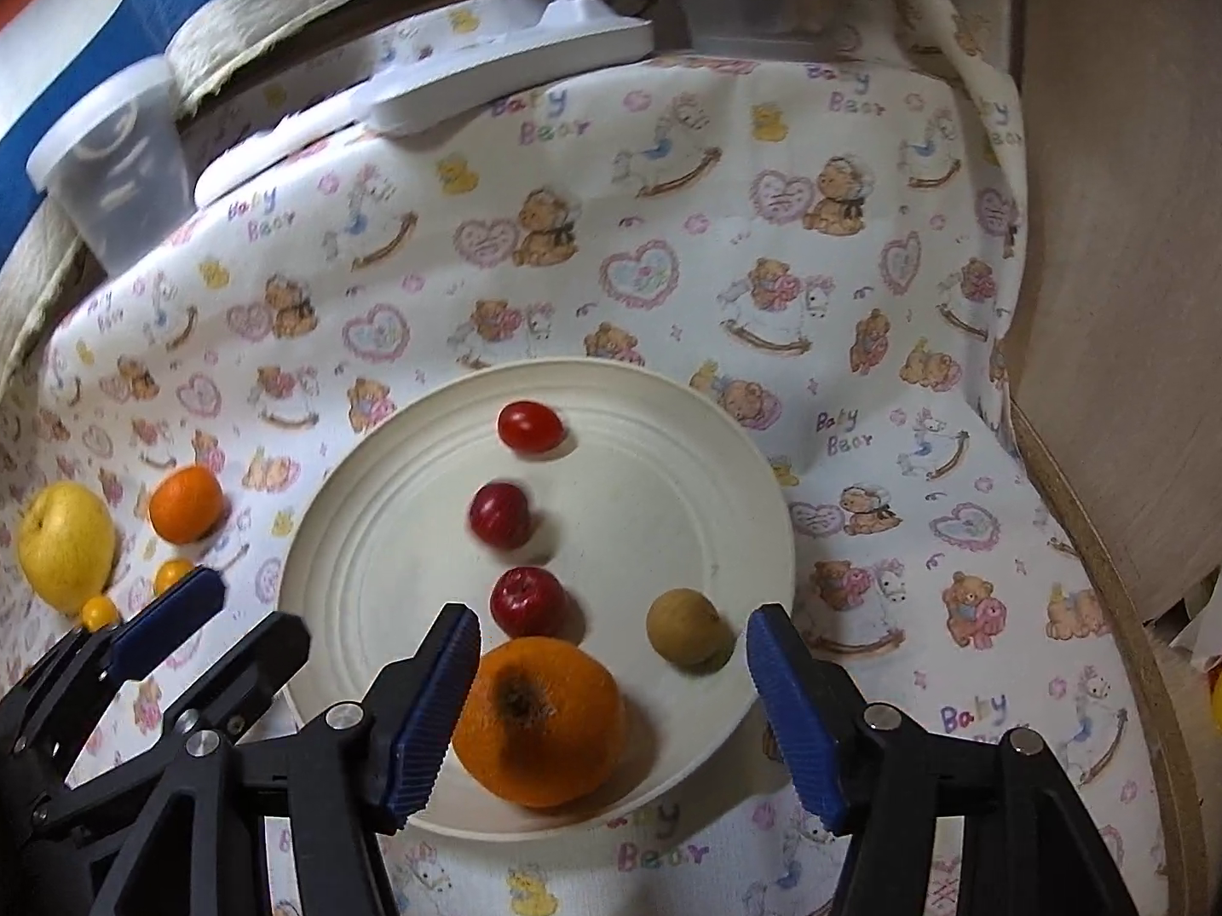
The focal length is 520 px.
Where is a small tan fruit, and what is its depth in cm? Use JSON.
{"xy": [688, 630], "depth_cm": 15.2}
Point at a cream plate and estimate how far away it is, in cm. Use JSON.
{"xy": [654, 496], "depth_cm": 20.5}
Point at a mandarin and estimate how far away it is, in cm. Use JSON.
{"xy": [540, 723], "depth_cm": 12.0}
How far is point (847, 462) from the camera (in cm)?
24.6
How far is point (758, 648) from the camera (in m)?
0.103
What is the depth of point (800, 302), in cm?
21.8
